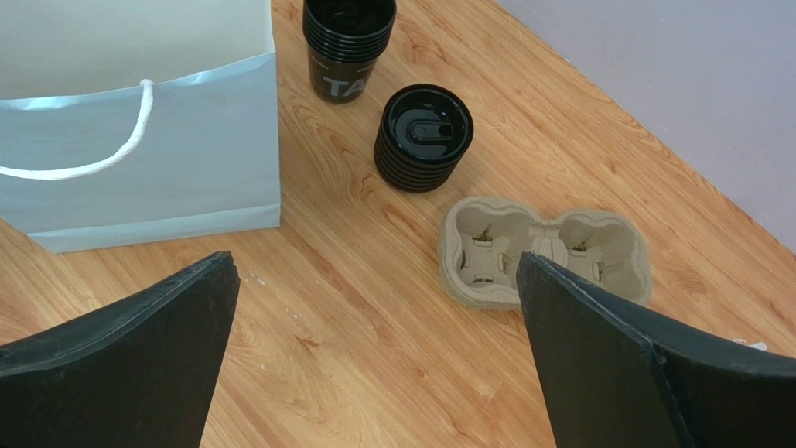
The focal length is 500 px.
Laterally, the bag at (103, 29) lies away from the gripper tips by 21.1 centimetres left.
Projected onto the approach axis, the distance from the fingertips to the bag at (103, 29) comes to 26.2 centimetres.
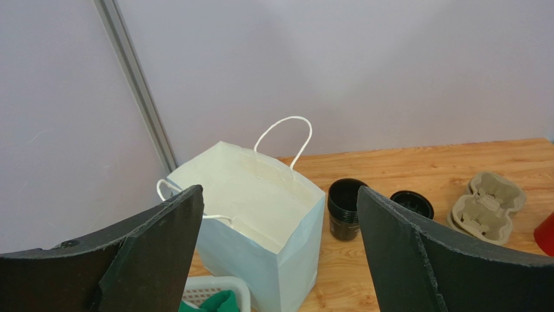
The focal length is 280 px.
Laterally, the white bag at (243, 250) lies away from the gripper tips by 5.0 centimetres left.
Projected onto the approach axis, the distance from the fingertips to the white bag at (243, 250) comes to 6.5 centimetres.
